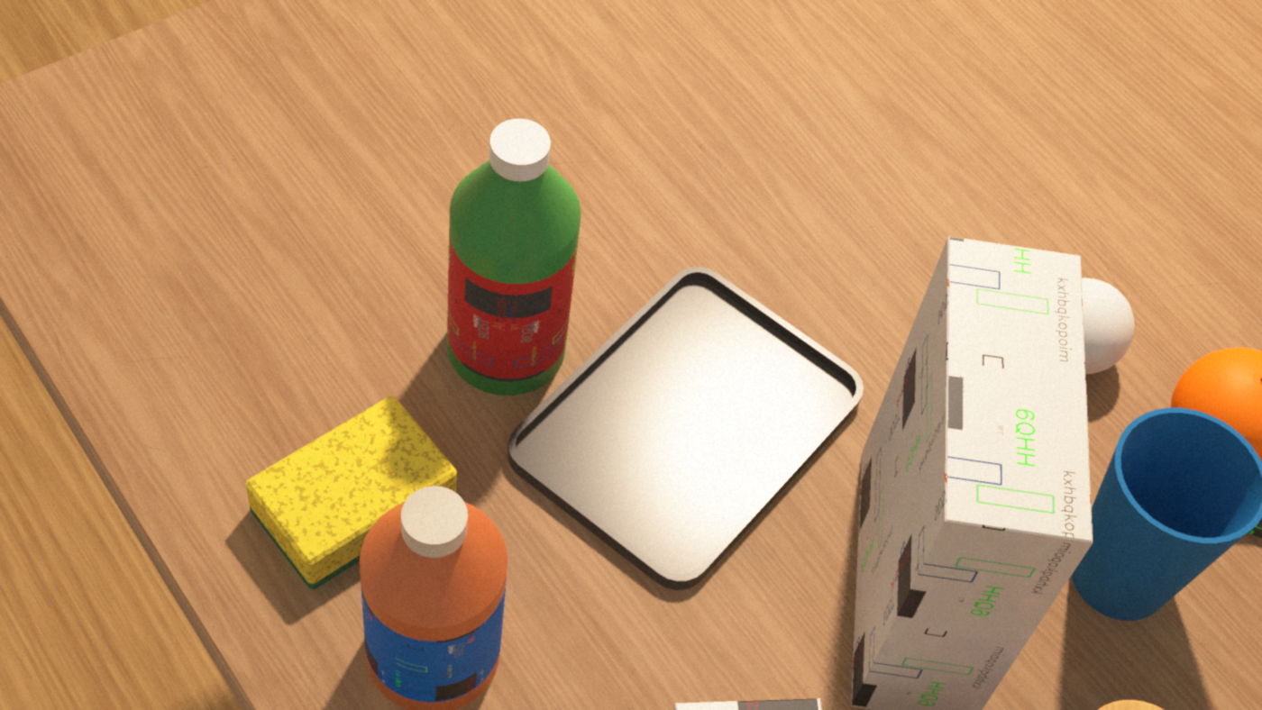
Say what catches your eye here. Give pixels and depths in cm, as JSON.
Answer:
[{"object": "sponge", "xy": [344, 488], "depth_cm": 93.8}, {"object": "cup", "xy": [1179, 492], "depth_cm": 95.9}]

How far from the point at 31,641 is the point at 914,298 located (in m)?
1.128

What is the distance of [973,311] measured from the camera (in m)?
0.826

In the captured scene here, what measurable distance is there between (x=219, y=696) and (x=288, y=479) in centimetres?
94.5

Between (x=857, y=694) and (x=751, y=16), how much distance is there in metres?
0.500

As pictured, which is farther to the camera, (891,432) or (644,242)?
(644,242)

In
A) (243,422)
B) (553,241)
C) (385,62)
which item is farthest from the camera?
(385,62)

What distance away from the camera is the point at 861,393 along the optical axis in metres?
1.028

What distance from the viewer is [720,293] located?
3.507ft

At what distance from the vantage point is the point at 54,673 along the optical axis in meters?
1.804

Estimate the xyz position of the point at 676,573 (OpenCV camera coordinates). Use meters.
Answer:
(0.025, 0.118, 0.961)

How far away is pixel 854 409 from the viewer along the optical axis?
1028 mm

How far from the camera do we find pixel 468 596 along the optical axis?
82.2 centimetres

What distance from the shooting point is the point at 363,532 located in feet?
3.040

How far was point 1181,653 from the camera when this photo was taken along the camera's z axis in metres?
0.966

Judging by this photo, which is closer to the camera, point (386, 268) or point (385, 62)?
point (386, 268)

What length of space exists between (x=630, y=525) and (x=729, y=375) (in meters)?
0.118

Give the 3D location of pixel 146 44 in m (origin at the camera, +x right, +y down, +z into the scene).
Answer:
(-0.311, -0.199, 1.140)
